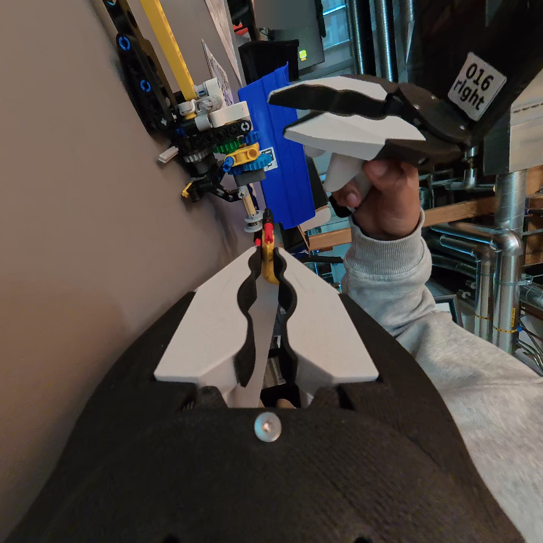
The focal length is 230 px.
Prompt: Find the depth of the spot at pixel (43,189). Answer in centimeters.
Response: Approximately 7.2 cm.

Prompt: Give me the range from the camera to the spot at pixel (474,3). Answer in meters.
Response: That's 2.691 m.

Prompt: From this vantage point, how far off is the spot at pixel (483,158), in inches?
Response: That's 92.6 in.

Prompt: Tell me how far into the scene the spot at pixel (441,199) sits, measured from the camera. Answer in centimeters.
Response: 366.3 cm, roughly.

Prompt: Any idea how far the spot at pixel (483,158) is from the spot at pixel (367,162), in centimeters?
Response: I'd say 321.6 cm.

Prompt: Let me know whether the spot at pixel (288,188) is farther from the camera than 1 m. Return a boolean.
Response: false

